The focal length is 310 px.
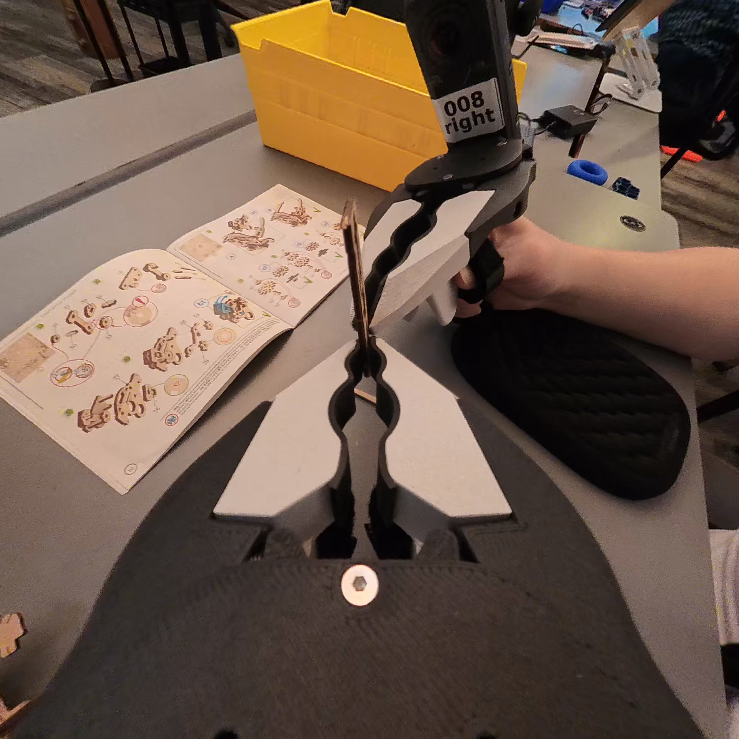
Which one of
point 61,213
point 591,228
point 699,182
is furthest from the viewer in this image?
point 699,182

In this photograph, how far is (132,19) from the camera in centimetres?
236.5

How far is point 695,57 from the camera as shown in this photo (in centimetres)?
119.7

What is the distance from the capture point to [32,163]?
1.017ft

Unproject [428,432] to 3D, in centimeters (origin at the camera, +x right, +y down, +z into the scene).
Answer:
(1.6, 1.7, 8.4)

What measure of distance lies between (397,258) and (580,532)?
0.145 m

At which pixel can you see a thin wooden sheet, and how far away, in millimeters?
[356, 276], 109 millimeters

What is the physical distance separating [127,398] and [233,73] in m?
0.575

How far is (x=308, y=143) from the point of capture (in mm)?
367

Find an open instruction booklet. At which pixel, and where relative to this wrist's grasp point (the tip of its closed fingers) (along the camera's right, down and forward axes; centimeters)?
[160,328], offset (-14.7, -1.5, 6.6)

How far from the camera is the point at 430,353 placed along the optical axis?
0.852 ft

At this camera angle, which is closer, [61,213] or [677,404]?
[677,404]

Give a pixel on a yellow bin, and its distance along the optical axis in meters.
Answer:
(344,100), 0.314 meters

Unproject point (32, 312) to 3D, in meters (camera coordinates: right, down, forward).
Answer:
(-0.245, -0.041, 0.225)

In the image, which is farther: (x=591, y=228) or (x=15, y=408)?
(x=591, y=228)

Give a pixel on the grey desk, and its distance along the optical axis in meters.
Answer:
[132,152], 0.344 meters

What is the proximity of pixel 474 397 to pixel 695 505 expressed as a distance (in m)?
0.169

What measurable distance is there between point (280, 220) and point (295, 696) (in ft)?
1.149

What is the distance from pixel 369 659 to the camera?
0.140 ft

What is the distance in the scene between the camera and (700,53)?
46.65 inches

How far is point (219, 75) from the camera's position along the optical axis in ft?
1.577
